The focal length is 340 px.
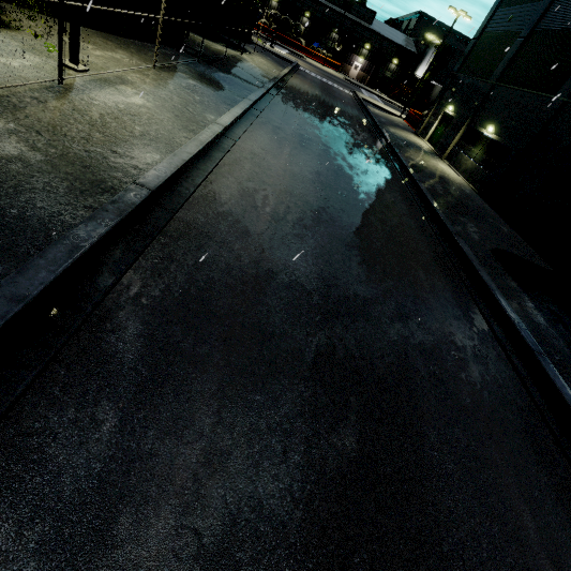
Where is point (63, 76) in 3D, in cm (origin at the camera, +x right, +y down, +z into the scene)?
(-519, -487, 799)

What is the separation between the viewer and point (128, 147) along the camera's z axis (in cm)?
728

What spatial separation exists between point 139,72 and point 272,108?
20.4 ft

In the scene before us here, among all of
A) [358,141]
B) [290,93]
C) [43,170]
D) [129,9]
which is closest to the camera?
[43,170]

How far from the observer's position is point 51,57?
28.4ft

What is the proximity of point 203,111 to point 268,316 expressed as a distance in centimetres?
934

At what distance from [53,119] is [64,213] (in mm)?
2971

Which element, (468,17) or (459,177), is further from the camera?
(468,17)

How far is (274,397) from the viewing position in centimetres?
368

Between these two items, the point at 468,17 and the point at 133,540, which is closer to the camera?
the point at 133,540

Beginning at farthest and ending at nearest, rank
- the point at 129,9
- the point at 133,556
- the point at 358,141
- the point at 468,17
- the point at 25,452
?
the point at 468,17, the point at 358,141, the point at 129,9, the point at 25,452, the point at 133,556

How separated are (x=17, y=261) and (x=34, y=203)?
4.35 feet

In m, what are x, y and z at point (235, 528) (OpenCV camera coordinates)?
(-0.39, 1.88, 2.59)

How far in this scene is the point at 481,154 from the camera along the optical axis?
21.3 metres

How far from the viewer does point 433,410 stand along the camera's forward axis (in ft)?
15.0

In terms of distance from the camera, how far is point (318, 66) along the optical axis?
5397 centimetres

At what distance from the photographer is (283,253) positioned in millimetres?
6117

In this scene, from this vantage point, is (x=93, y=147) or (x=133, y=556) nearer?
(x=133, y=556)

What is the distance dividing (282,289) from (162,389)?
251 cm

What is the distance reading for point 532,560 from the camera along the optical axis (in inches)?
136

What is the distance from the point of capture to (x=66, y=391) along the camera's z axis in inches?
112

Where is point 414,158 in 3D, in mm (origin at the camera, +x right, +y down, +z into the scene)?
(8035, -7964, 21965)

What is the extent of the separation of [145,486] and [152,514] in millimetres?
205
